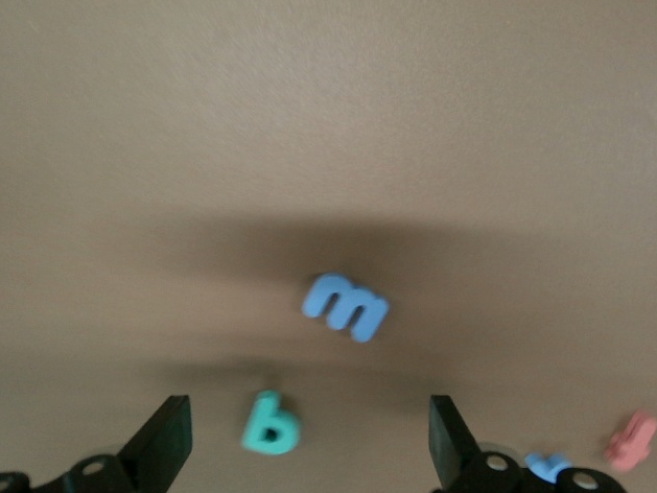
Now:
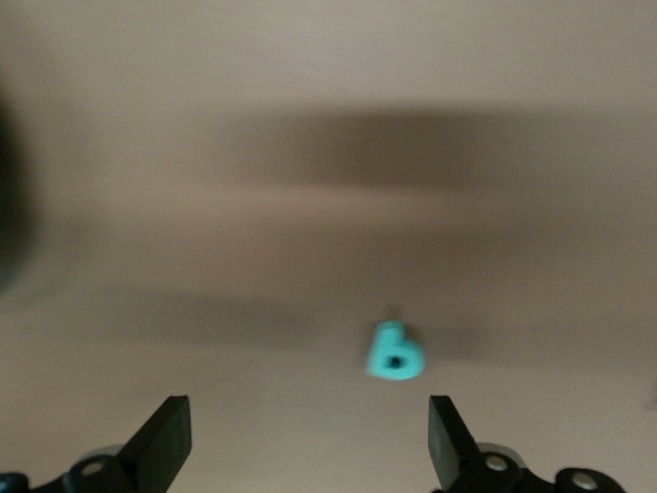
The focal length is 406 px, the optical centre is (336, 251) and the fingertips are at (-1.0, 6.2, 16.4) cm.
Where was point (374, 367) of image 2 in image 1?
[249, 439]
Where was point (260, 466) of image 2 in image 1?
out of view
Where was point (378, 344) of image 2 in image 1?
[256, 415]
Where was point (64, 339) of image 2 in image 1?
out of view
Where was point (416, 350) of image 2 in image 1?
[292, 422]
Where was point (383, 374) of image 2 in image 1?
[258, 447]
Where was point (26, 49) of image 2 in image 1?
out of view
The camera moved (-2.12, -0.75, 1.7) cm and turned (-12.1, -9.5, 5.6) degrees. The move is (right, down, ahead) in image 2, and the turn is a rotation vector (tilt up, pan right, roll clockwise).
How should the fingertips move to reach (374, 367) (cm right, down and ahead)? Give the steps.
Match in image 1: (249, 439)
Lens distortion: small
With the camera's turn undone = (249, 439) rotated by (12.1, 9.5, -5.6) degrees = (334, 344)
Parallax in x = 334 - 374 = -40 px
Pixels from centre = 334 - 336 = -2 px
Depth = (focal length · move right - pixels from centre · move ahead) / parallax = (406 · (-2.12) - (-2) · 1.7) / (-40) = (-860.72 - (-3.4)) / (-40) = -857.32 / (-40) = 21.4 cm
Right of the camera = (x - centre x) · depth / focal length = (374 - 336) · 21.4 / 406 = 2.0 cm
Down from the camera = (y - centre y) · depth / focal length = (367 - 251) · 21.4 / 406 = 6.1 cm
Offset = (right, down, depth) - fingertips = (2.0, 6.1, 21.4) - (-1.0, 6.2, 16.4) = (3.0, -0.1, 5.0) cm
Is that point where the fingertips would close? no
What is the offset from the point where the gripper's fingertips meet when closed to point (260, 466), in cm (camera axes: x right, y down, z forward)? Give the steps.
Match in image 1: out of view, so can't triangulate
Depth by eye ≈ 26.3 cm
Right of the camera ≈ -5.0 cm
Down from the camera ≈ 14.1 cm
Offset = (right, down, depth) - fingertips = (-5.0, 14.1, 26.3) - (-1.0, 6.2, 16.4) = (-4.0, 7.9, 9.9) cm
Is that point where the fingertips would close? no
